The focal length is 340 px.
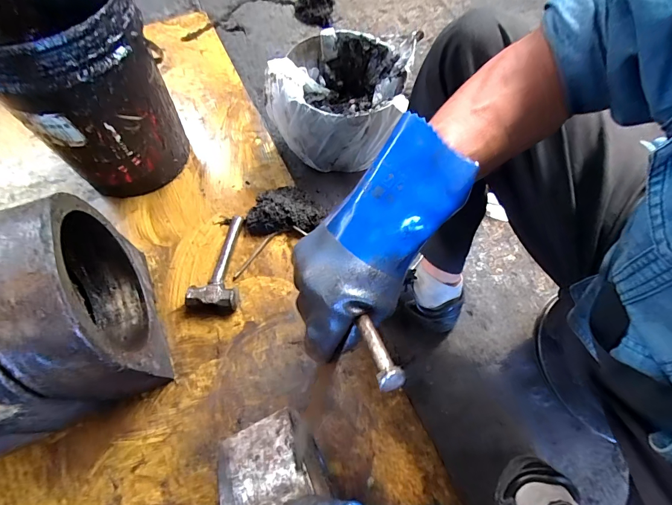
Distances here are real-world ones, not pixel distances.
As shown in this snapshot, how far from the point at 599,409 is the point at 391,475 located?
0.350 metres

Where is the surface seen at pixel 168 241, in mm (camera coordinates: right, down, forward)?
(-383, -26, 788)

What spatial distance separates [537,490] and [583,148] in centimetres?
48.4

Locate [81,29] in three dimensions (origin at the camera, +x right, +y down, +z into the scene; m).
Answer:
(-0.384, -0.336, 0.520)

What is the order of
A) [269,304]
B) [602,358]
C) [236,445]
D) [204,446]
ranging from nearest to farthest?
1. [602,358]
2. [236,445]
3. [204,446]
4. [269,304]

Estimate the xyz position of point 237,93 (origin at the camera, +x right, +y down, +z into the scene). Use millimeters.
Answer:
(-284, -460, 999)

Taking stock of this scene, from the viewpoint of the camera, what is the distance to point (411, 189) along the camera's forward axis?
0.839 feet

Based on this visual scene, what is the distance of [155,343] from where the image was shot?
0.635m

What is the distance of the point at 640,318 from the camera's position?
0.292 meters

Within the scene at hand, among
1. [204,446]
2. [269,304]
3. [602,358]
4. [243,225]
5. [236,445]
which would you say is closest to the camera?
[602,358]

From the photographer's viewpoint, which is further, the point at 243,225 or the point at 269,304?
the point at 243,225

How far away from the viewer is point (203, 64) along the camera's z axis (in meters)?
1.039

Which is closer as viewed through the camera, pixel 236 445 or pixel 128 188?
pixel 236 445

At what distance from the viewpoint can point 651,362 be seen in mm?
297

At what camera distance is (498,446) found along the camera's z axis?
0.616m

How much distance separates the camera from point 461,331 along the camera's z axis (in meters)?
0.706

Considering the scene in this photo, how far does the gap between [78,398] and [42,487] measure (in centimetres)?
20.6

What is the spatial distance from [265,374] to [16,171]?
804 mm

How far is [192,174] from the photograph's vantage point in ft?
2.830

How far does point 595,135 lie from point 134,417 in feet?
2.700

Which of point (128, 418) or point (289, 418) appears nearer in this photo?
point (289, 418)

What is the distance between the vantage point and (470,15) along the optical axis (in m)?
0.417

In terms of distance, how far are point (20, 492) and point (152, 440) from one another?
0.697 feet
